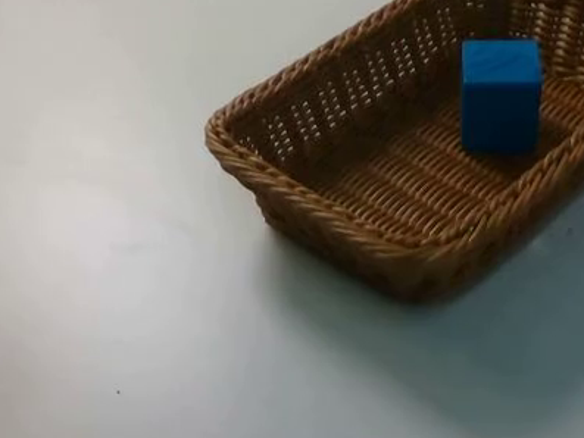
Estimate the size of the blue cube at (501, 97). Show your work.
Actual size: about 7.5 cm
Edge pixels: (501, 40), (501, 153)
Size in pixels = 153 - 40 = 113 px
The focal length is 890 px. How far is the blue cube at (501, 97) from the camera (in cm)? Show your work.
Depth = focal length * actual size / size in pixels = 890 * 7.5 / 113 = 59.1 cm
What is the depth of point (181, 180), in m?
0.632
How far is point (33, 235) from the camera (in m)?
0.601
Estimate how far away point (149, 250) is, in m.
0.585
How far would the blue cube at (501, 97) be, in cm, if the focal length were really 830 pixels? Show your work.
Depth = focal length * actual size / size in pixels = 830 * 7.5 / 113 = 55.1 cm
